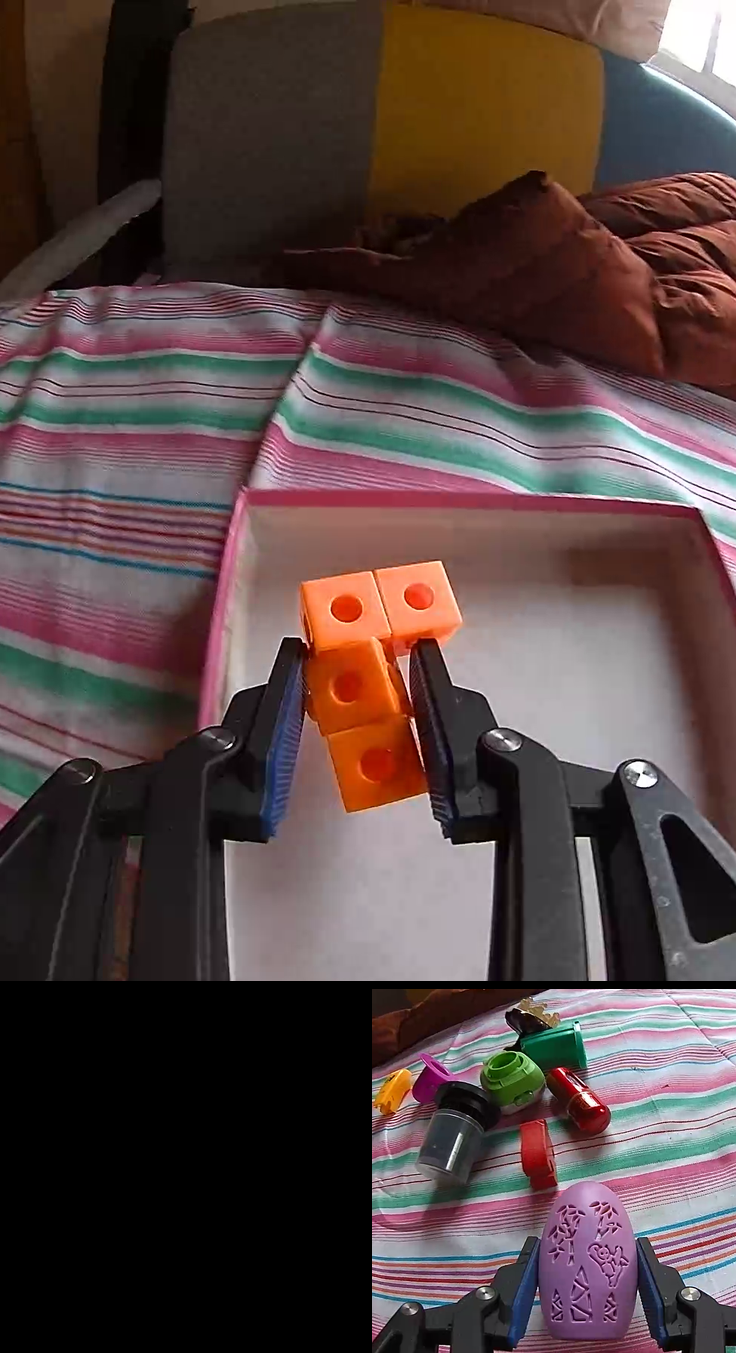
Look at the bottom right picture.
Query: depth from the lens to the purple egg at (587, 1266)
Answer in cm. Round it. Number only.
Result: 10
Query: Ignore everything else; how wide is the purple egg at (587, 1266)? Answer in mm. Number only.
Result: 41
